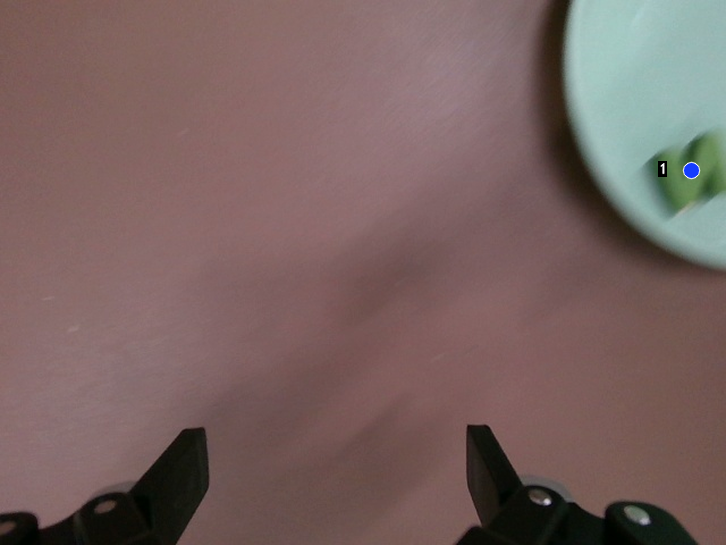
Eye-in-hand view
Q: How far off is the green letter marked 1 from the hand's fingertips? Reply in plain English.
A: 207mm away.
